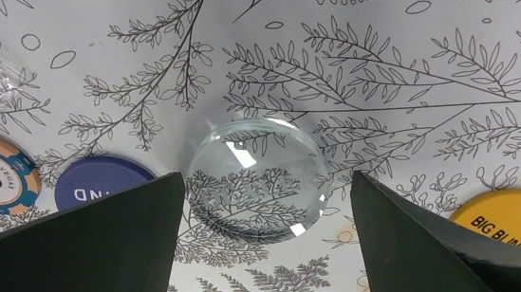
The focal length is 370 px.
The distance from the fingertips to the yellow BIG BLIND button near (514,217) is four inches.
